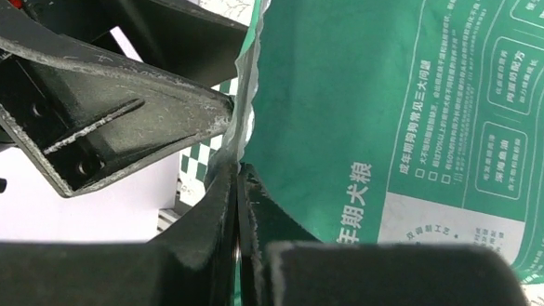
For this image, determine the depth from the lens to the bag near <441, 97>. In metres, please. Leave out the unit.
0.144
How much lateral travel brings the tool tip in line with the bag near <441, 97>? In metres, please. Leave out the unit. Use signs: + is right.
0.073
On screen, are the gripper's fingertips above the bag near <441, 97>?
no
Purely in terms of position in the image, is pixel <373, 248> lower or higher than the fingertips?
lower
